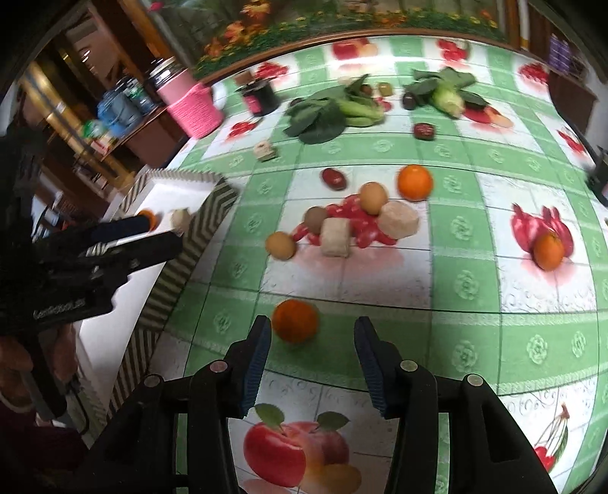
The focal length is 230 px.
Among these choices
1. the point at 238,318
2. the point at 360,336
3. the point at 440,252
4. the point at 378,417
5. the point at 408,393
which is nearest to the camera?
the point at 408,393

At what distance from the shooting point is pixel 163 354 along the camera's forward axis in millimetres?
192

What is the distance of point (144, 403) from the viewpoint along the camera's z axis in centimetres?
5.2

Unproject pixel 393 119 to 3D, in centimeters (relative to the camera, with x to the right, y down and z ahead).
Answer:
(10.7, -18.2, 24.6)

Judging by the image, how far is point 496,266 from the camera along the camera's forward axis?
5.55 inches

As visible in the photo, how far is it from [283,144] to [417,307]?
0.252 m

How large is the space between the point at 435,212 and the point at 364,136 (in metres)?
0.131

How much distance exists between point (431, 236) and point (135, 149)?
175.7 cm

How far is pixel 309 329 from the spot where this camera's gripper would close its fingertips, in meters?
0.023

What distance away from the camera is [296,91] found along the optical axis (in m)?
0.363

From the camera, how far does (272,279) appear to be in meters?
0.194

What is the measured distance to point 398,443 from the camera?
46mm

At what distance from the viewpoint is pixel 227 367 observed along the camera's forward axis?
7.7 cm

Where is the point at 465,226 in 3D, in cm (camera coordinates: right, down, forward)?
(12.9, -2.9, 16.2)

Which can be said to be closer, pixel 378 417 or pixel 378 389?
pixel 378 389

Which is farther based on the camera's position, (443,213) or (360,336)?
(443,213)

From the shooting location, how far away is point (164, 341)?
0.199m

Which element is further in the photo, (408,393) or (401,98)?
(401,98)

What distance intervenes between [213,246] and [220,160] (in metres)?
0.158

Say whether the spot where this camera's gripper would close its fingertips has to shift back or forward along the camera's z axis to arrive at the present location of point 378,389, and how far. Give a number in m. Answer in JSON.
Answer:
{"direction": "back", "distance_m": 0.056}

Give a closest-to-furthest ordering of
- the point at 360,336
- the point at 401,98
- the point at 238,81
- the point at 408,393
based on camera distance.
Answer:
the point at 408,393 → the point at 360,336 → the point at 401,98 → the point at 238,81

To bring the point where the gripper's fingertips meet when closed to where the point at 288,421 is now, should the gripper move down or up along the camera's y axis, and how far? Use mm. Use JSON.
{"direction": "down", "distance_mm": 77}

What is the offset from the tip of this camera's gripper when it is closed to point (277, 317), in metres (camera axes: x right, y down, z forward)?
(-0.023, 0.001, 0.025)

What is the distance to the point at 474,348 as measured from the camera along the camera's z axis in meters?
0.124

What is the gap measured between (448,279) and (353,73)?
1.349ft

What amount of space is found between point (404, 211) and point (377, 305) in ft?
0.240

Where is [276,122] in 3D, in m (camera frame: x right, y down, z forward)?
(-0.053, -0.217, 0.316)
